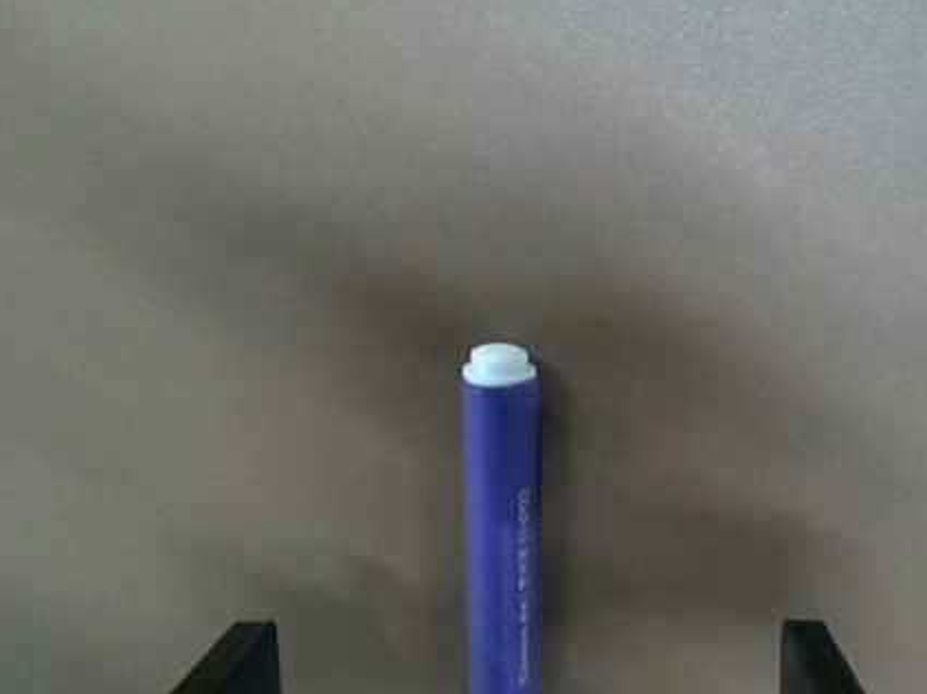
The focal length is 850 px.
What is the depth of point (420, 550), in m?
0.190
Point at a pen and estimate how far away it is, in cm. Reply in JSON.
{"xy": [501, 585], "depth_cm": 17.9}
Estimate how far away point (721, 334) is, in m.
0.176
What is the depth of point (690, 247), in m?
0.173
